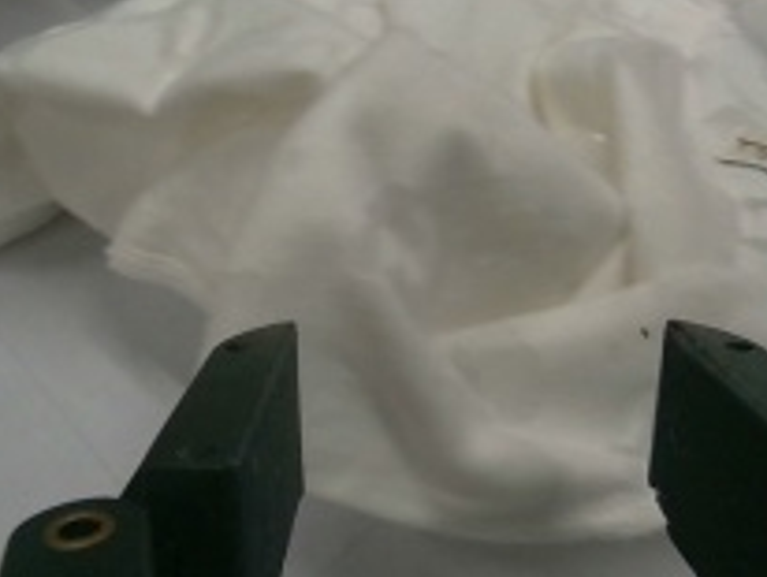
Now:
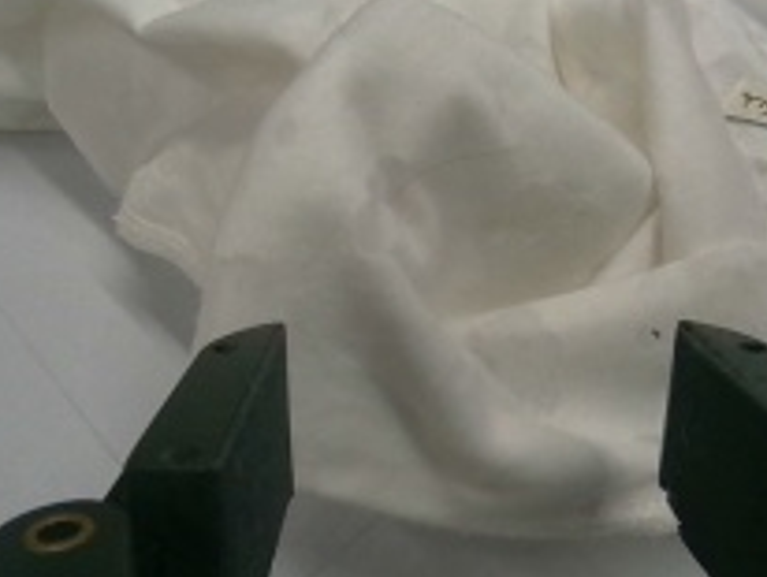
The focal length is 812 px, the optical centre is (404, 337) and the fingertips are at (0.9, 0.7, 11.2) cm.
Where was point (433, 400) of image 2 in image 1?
[419, 410]
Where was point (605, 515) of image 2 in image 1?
[576, 521]
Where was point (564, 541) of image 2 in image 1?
[541, 546]
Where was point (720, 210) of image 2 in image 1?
[683, 238]
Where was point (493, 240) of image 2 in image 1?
[480, 261]
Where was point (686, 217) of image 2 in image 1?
[653, 244]
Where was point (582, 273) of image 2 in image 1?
[559, 293]
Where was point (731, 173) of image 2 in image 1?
[694, 206]
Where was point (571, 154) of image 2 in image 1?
[552, 185]
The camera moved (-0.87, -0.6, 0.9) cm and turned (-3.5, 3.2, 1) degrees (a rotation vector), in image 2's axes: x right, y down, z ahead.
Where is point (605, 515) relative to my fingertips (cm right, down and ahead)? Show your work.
In image 1: (576, 521)
Lens distortion: small
Corrected for the turn = (576, 521) rotated by (3.5, -3.2, -1) degrees = (530, 465)
Disparity in x = 530 − 605 = -75 px
Pixels from centre = 530 − 404 = 126 px
Depth = (focal length × move right − pixels from centre × move ahead) ÷ disparity = (812 × (-0.87) − 126 × 0.9) ÷ (-75) = (-706.44 − 113.4) ÷ (-75) = -819.84 ÷ (-75) = 10.9 cm
Right of the camera = (x − centre x) × depth ÷ focal length = (605 − 404) × 10.9 ÷ 812 = 2.7 cm
Down from the camera = (y − centre y) × depth ÷ focal length = (515 − 337) × 10.9 ÷ 812 = 2.4 cm
From the fingertips = (right, down, depth) − fingertips = (2.7, 2.4, 10.9) − (0.9, 0.7, 11.2) = (1.8, 1.7, -0.3) cm
Would the fingertips close on that exact spot? maybe
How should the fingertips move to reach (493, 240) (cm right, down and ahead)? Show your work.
In image 1: (480, 261)
Lens distortion: small
Corrected for the turn = (480, 261) rotated by (3.5, -3.2, -1) degrees = (433, 210)
Disparity in x = 433 − 493 = -60 px
Pixels from centre = 433 − 404 = 29 px
Depth = (focal length × move right − pixels from centre × move ahead) ÷ disparity = (812 × (-0.87) − 29 × 0.9) ÷ (-60) = (-706.44 − 26.1) ÷ (-60) = -732.54 ÷ (-60) = 12.2 cm
Right of the camera = (x − centre x) × depth ÷ focal length = (493 − 404) × 12.2 ÷ 812 = 1.3 cm
Down from the camera = (y − centre y) × depth ÷ focal length = (240 − 337) × 12.2 ÷ 812 = -1.5 cm
From the fingertips = (right, down, depth) − fingertips = (1.3, -1.5, 12.2) − (0.9, 0.7, 11.2) = (0.4, -2.2, 1.0) cm
Would the fingertips close on that exact spot? no
